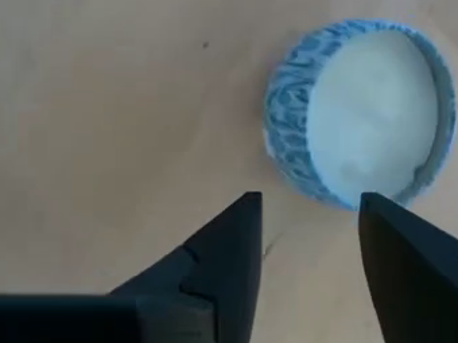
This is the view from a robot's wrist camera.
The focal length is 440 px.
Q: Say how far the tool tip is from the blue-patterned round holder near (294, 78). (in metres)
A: 0.045 m
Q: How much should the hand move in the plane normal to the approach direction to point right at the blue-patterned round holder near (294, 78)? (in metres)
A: 0.002 m left, then 0.025 m up
